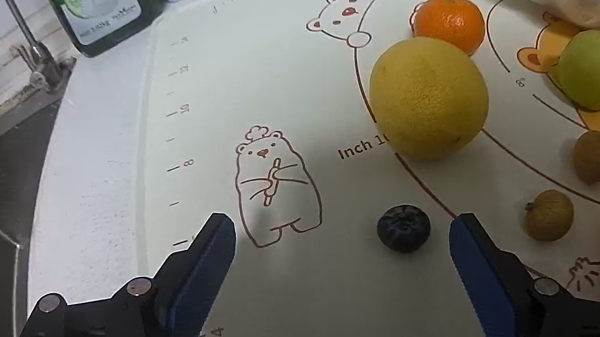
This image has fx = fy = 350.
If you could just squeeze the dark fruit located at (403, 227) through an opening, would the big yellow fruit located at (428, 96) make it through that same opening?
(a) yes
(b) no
b
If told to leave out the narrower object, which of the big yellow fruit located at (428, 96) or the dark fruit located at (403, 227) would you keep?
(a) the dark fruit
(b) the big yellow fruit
b
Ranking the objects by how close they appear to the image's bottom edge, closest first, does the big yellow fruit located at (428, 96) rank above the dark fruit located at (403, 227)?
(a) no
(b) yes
a
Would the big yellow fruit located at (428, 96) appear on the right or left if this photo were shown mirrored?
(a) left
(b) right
a
